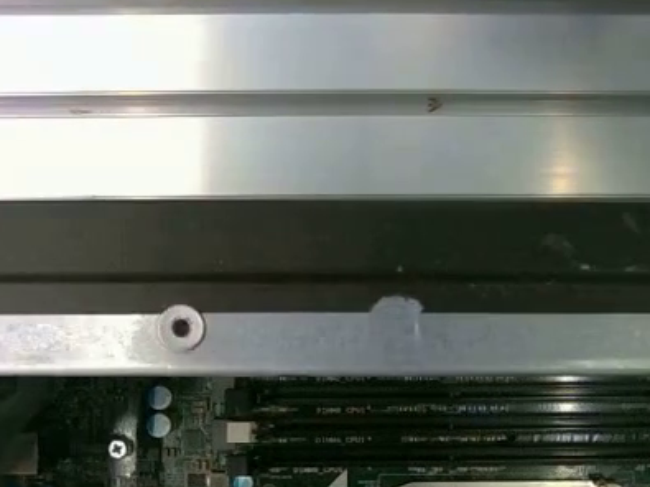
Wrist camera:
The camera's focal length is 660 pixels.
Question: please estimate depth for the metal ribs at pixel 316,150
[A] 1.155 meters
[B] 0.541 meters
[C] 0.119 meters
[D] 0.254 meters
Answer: D

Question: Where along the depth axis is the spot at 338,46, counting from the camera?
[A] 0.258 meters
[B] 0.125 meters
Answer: A

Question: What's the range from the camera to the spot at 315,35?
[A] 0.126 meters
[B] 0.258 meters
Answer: B

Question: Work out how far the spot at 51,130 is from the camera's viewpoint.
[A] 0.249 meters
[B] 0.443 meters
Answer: A

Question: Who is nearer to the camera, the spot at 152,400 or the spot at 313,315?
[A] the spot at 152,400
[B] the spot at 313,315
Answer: B

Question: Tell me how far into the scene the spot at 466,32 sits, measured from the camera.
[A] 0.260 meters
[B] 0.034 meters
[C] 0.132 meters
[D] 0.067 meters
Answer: A

